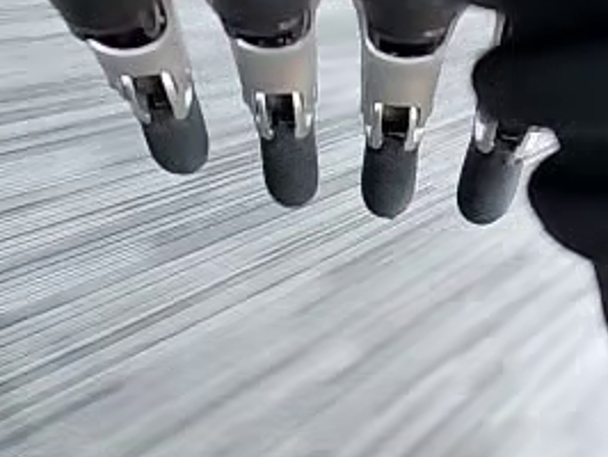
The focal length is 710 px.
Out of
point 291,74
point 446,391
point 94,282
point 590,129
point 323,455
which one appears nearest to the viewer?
point 590,129

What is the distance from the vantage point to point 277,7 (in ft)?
0.397

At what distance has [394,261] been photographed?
42.88 inches

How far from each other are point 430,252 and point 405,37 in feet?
3.397

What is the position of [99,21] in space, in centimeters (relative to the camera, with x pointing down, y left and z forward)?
(-3.0, 3.1, 11.9)

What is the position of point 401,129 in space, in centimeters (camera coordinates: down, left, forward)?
(-2.2, -2.2, 17.1)

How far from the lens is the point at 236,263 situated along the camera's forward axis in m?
0.883

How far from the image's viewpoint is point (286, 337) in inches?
35.54

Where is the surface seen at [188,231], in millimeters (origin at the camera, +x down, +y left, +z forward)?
(6, 132, 849)

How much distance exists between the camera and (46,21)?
2.681 feet

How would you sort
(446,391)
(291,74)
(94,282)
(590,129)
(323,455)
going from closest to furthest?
1. (590,129)
2. (291,74)
3. (94,282)
4. (323,455)
5. (446,391)

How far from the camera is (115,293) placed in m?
0.762

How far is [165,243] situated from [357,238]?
0.320m

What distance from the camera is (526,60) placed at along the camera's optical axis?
6.3cm

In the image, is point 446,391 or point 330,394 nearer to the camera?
point 330,394

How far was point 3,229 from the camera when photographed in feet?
2.325

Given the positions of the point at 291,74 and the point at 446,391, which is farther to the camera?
the point at 446,391

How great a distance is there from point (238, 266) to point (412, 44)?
74.9 cm

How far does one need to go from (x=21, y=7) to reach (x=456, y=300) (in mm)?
729

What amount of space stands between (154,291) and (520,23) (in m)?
0.759

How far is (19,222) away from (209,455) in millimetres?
309

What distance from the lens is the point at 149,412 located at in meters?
0.743

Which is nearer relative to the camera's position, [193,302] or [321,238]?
[193,302]
